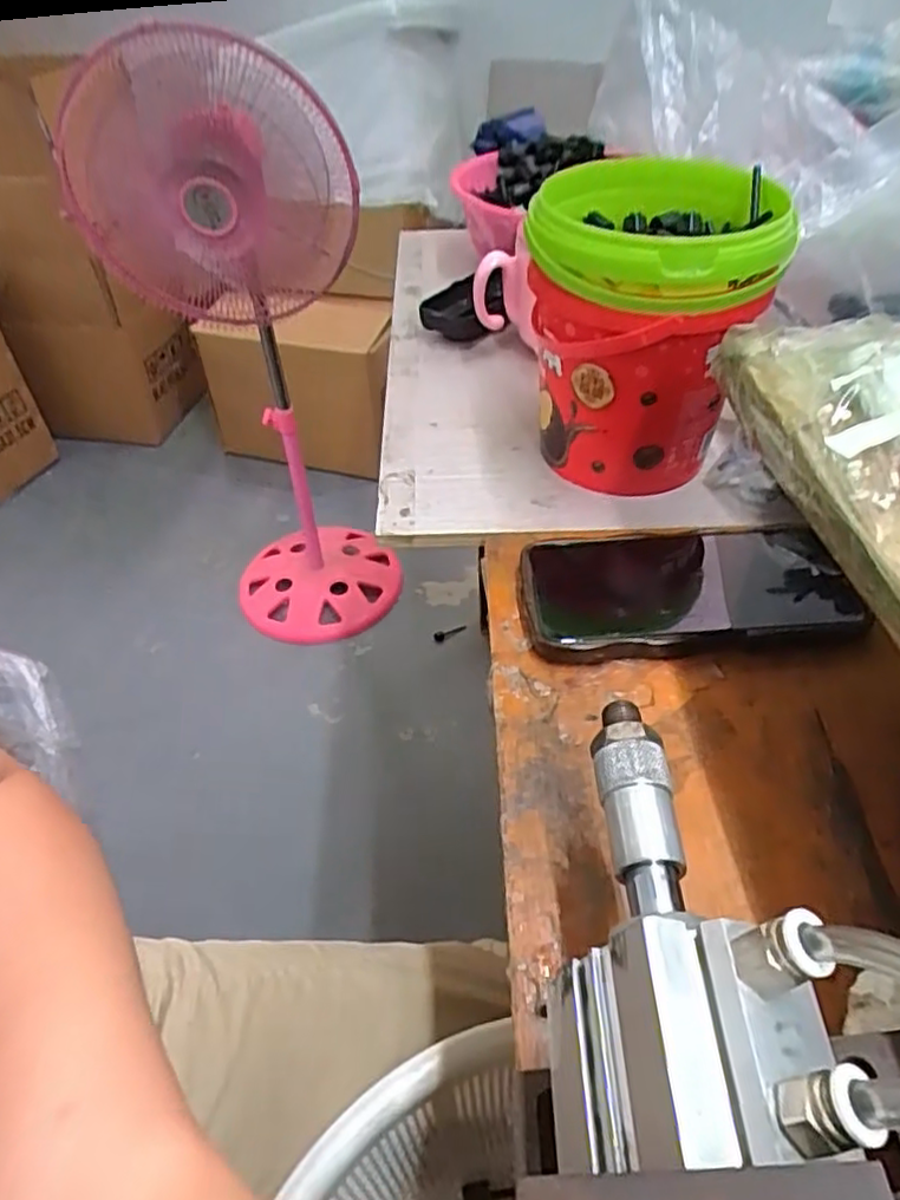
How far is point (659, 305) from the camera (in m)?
0.38
